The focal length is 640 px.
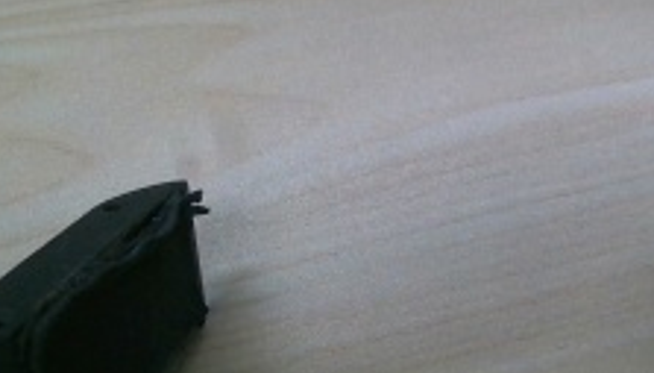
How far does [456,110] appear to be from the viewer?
11.7 cm

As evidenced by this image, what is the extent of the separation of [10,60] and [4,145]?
0.019 meters

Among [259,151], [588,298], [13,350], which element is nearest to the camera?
[13,350]

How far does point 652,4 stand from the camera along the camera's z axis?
0.399 ft

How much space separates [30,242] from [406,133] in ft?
0.221

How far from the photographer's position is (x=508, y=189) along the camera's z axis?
10.9cm

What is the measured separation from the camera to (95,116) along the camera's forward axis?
0.421ft

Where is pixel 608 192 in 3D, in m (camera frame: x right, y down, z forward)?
(0.050, 0.001, 0.106)

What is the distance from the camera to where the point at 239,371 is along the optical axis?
0.340 ft

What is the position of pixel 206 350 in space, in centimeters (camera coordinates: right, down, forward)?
(-1.9, 2.6, 10.6)

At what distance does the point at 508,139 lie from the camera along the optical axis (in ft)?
0.372

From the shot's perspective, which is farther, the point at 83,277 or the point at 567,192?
the point at 567,192

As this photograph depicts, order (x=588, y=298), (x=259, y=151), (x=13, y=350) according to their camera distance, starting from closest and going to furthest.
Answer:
(x=13, y=350) → (x=588, y=298) → (x=259, y=151)

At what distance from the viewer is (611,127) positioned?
0.111 metres

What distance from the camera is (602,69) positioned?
0.382 feet

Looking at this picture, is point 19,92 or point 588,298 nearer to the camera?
point 588,298

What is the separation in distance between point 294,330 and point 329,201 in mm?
23

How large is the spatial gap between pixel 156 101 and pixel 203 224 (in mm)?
28

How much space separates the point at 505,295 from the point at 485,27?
55 millimetres

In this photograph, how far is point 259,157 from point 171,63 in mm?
28

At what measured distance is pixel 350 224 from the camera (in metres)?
0.111

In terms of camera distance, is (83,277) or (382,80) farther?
(382,80)

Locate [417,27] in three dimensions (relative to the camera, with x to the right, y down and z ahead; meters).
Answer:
(0.019, -0.032, 0.127)
